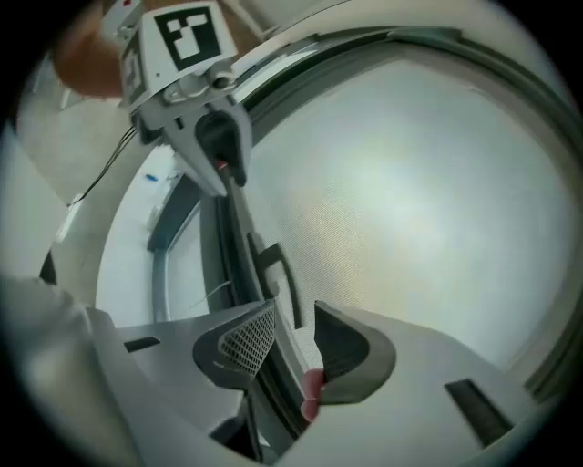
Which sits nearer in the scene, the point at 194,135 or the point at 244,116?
the point at 194,135

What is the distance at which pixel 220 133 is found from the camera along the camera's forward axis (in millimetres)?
137

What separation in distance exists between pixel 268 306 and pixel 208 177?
12.5 centimetres

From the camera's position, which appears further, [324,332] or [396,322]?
[324,332]

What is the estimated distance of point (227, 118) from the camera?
12.3cm

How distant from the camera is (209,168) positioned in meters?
0.109

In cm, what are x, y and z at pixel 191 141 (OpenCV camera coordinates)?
(-8.8, -7.9, 8.9)

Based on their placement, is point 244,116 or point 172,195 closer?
point 244,116

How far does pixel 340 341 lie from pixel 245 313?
62mm

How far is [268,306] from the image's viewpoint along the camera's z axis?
0.099 metres

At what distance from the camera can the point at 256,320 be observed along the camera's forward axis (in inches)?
3.20

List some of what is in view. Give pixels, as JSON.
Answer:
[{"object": "bar", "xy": [239, 242]}]

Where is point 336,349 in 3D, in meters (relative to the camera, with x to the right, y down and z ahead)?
(0.028, 0.076, 0.072)

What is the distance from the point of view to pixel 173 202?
18.99 inches

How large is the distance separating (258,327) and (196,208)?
0.603 metres

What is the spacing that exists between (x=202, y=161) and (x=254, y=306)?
13.1cm

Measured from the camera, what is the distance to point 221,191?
0.125 meters

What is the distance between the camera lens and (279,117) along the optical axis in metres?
0.335
